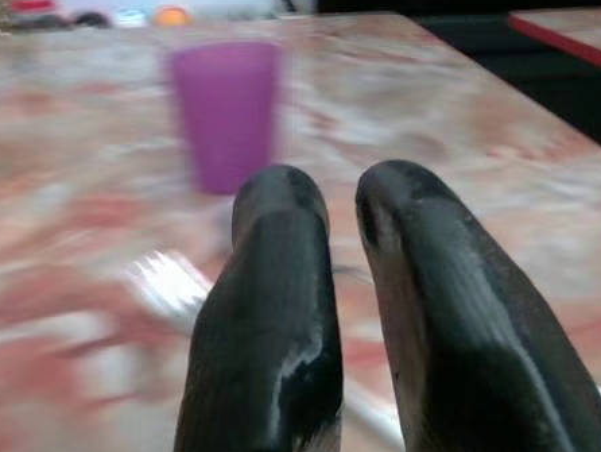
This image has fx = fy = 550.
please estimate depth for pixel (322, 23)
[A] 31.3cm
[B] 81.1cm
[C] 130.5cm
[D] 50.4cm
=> [B]
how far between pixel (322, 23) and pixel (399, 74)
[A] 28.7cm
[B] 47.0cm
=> [A]
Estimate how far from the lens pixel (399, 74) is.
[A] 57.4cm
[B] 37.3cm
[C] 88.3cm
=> [A]
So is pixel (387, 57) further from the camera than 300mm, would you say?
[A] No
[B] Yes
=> [B]
